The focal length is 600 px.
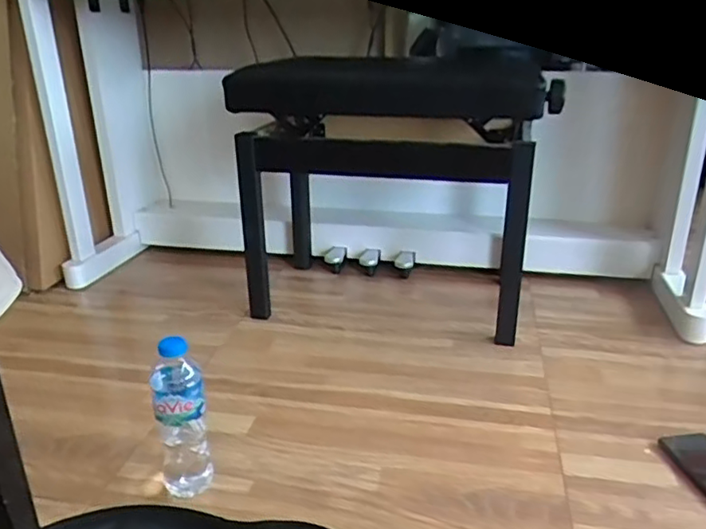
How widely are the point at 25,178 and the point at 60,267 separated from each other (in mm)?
212

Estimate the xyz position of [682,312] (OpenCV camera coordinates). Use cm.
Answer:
(60.1, 8.8, 108.9)

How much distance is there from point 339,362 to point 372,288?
1.056 feet

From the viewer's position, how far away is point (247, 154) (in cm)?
114.1

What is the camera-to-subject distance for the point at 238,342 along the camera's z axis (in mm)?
1152

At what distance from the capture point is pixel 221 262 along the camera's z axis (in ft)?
4.824

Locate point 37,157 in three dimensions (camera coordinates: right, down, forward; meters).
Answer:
(-0.705, -0.240, 1.335)

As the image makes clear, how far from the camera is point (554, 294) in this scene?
1.320 meters

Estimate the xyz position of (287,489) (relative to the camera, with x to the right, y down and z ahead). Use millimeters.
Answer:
(-87, 298, 791)

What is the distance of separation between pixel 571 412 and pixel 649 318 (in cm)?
38.3

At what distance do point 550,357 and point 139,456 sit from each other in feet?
2.330

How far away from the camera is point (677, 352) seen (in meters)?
1.091

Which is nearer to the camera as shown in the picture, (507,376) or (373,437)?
(373,437)

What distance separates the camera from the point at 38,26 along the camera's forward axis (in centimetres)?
124.7

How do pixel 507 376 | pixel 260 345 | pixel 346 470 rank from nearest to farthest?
1. pixel 346 470
2. pixel 507 376
3. pixel 260 345

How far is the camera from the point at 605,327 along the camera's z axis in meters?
1.164

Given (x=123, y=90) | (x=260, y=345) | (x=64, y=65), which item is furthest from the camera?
(x=123, y=90)

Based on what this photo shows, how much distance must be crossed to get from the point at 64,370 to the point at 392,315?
63.7cm

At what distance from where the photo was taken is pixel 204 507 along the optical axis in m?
0.769

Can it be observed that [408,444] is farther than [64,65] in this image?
No

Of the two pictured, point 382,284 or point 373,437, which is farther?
point 382,284

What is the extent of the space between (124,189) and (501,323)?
1.029 m

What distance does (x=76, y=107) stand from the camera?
1.394m
